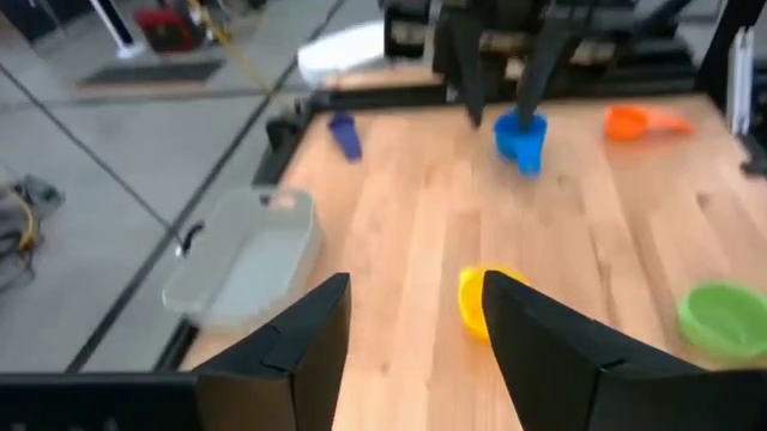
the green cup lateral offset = 33.4 centimeters right.
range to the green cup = 39.4 centimeters.
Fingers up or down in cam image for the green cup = Down.
